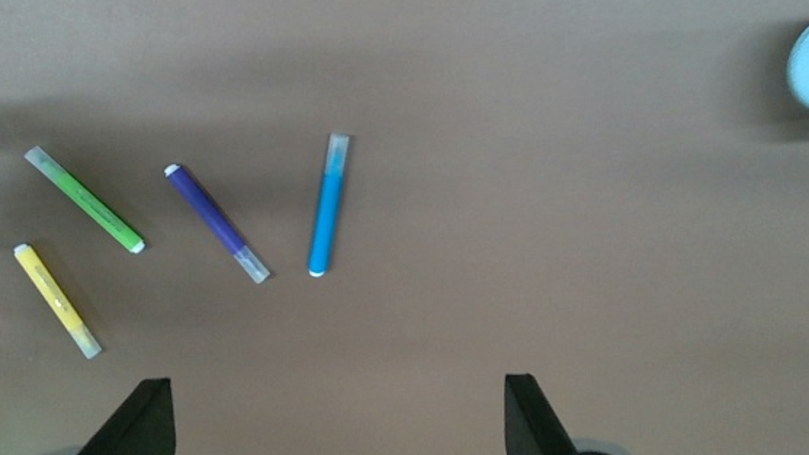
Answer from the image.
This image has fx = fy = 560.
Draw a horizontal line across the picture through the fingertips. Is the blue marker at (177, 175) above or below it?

above

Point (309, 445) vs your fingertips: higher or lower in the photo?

lower

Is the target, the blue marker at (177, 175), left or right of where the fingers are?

left

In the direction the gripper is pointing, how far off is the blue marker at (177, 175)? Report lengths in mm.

~335 mm

